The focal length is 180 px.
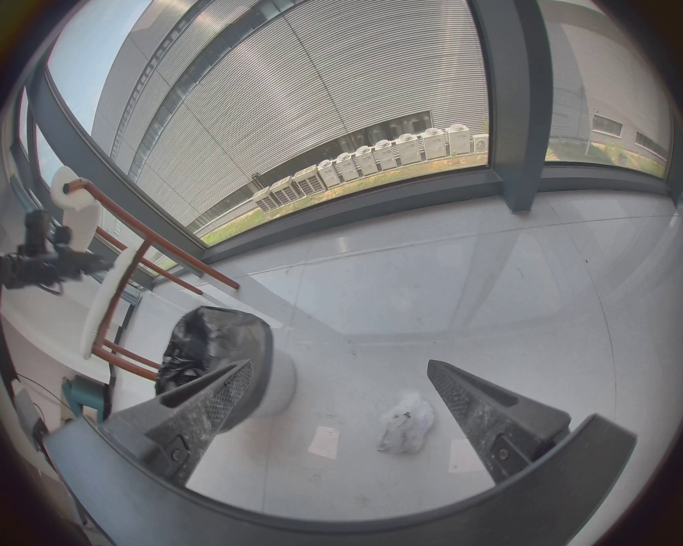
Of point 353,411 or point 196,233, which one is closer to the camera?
point 353,411

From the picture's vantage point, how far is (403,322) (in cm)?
37.0

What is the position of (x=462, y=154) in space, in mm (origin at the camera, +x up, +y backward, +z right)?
(339, -409, 349)

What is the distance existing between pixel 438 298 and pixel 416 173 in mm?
376

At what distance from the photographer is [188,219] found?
2.501ft

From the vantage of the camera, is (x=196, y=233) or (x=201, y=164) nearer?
(x=201, y=164)

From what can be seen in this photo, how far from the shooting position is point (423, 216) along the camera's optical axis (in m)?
0.486

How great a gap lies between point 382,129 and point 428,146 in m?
0.134

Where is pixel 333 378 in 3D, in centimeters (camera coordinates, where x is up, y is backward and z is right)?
(-22.7, -36.9, -1.5)

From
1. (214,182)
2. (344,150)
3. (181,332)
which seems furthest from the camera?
(214,182)

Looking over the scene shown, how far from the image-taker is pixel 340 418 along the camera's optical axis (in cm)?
31.8

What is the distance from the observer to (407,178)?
51.1cm

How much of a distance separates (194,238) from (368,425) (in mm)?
1165

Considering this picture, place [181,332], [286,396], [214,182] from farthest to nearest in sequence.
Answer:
[214,182] > [286,396] > [181,332]

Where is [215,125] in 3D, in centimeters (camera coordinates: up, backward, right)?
(44.5, -39.4, -37.5)

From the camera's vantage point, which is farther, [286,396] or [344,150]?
[344,150]

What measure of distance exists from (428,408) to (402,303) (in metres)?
0.217

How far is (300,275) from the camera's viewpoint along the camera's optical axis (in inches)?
22.37

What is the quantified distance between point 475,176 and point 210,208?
998mm

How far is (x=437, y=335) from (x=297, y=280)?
41.3cm

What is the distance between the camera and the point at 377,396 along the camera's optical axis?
0.314 metres

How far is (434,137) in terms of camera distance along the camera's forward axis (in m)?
0.388

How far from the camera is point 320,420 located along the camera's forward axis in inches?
12.93
